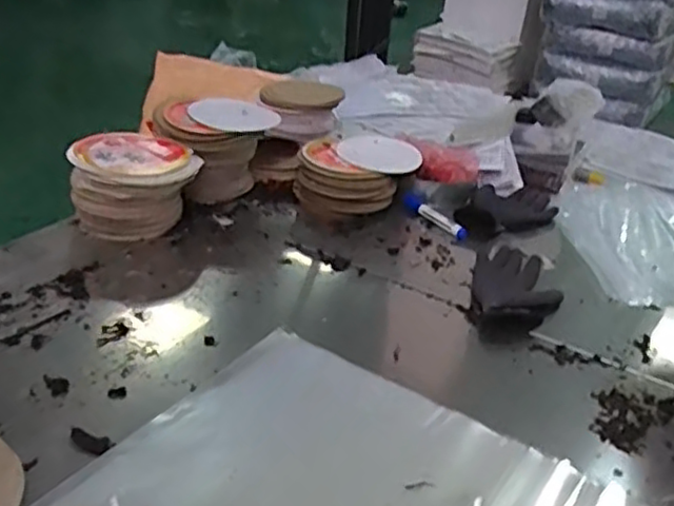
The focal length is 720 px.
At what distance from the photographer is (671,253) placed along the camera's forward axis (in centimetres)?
110.0

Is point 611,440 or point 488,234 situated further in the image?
point 488,234

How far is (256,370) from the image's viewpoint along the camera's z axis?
75.2 centimetres

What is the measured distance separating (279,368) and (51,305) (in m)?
0.28

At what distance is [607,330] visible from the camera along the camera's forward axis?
2.962 feet

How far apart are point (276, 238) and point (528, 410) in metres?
0.43

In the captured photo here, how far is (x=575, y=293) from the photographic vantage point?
97.1 centimetres

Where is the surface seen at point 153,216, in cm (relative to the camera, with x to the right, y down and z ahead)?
(-24.2, -4.8, 95.9)

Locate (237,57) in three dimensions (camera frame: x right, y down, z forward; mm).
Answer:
(-235, -463, 1713)

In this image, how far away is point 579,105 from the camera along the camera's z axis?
1.26 m

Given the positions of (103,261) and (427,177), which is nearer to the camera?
(103,261)

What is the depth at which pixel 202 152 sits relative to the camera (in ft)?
3.29

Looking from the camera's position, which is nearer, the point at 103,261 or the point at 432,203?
the point at 103,261

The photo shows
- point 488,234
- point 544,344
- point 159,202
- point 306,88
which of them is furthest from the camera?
point 306,88

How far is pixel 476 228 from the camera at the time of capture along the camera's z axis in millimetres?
1081

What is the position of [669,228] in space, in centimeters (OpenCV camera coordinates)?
(55.5, -4.1, 117.0)

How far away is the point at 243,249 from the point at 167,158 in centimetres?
15.9

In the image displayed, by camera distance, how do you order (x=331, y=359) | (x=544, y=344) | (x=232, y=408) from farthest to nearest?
(x=544, y=344)
(x=331, y=359)
(x=232, y=408)

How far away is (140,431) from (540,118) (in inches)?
35.89

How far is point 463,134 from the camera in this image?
1.39m

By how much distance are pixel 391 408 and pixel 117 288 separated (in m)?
0.37

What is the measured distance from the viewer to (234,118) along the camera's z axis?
109.6cm

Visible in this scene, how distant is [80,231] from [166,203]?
115 mm
